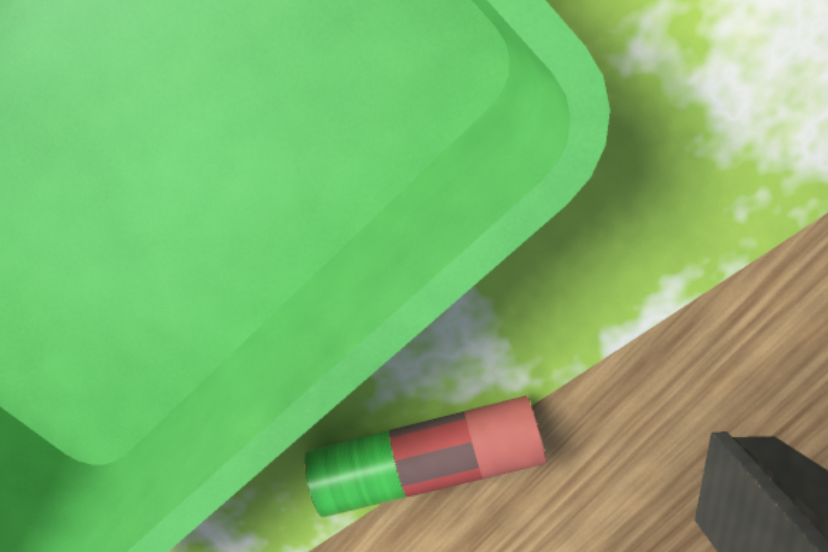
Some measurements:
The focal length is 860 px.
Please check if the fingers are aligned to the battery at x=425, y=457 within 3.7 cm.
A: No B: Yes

A

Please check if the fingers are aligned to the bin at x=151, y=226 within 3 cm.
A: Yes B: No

B

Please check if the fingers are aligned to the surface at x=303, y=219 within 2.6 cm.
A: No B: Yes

B

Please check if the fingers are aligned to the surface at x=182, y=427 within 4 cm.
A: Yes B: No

B

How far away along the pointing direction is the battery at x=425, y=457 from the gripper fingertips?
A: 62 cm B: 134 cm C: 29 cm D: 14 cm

D

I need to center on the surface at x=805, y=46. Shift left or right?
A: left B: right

B

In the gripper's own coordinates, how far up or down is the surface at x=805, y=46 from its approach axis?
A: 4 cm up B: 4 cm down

A

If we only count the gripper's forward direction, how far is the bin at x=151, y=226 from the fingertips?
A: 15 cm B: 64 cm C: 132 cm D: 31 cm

A

